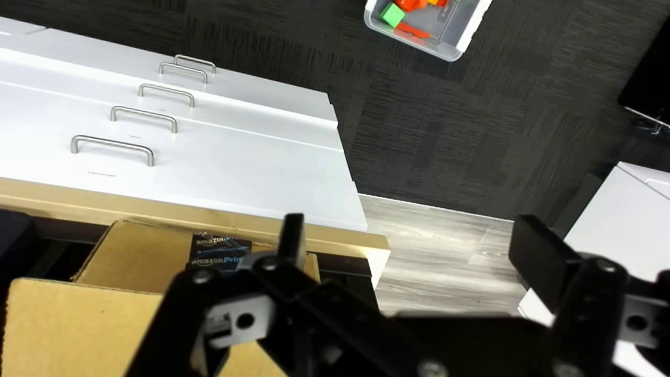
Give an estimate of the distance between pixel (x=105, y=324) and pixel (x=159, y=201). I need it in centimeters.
30.4cm
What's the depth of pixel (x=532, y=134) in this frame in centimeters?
154.4cm
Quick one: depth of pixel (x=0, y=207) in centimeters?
44.6cm
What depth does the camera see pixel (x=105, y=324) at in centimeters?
24.0cm
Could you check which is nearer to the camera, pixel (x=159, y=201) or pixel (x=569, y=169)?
Pixel (x=159, y=201)
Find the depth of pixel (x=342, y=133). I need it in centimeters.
144.8cm
